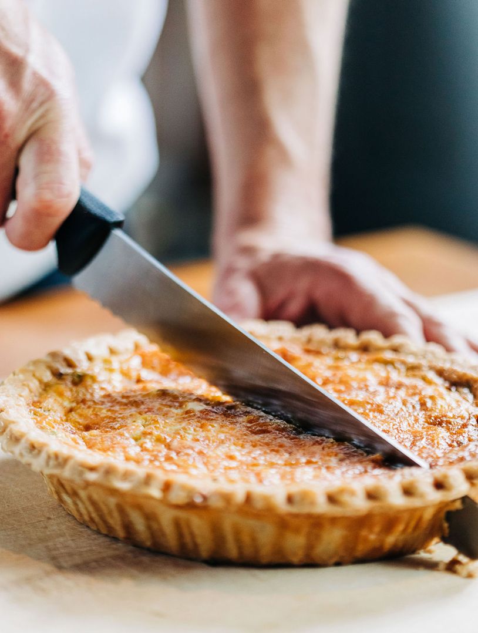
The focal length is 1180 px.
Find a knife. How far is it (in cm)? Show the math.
Location: (202, 331)
Edges: (60, 227), (427, 465)
Apparent size = sqrt((427 - 60)^2 + (465 - 227)^2) = 437 px
Physical size ≈ 21.0 cm
Depth = focal length * physical size / apparent size = 1180 * 21.0 / 437 = 56.7 cm
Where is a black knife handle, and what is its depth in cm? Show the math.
Location: (84, 232)
Edges: (61, 272), (102, 202)
Apparent size = sqrt((102 - 61)^2 + (272 - 202)^2) = 81 px
Physical size ≈ 3.9 cm
Depth = focal length * physical size / apparent size = 1180 * 3.9 / 81 = 56.8 cm
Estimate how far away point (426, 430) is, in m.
0.525
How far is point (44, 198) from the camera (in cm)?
54.8
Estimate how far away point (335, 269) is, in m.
0.695
